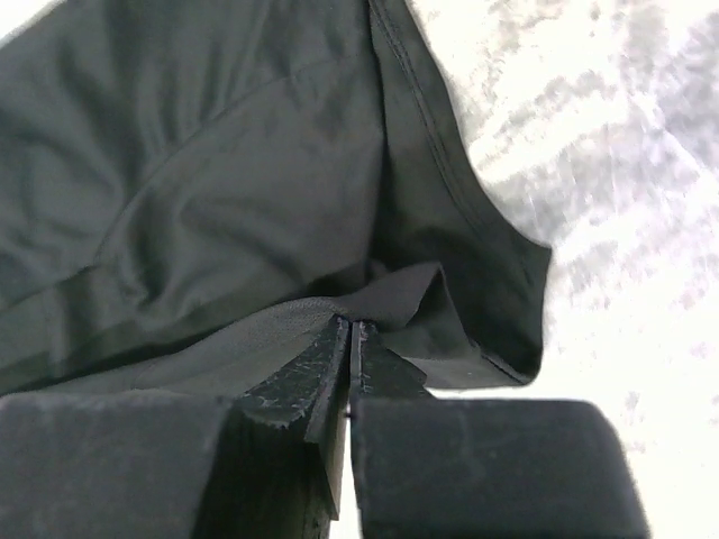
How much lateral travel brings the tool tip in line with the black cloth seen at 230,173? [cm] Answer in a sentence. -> The left/right displacement of the black cloth seen at 230,173 relative to the tool tip is 6.7 centimetres to the left.
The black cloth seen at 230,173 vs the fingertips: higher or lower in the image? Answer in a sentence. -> In the image, the black cloth seen at 230,173 appears higher than the fingertips.
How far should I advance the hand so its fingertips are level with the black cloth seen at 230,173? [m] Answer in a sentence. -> The fingertips would come level with the black cloth seen at 230,173 after a forward move of 0.101 metres.
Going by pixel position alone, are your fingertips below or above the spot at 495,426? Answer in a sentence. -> In the picture, the fingertips are above the spot at 495,426.
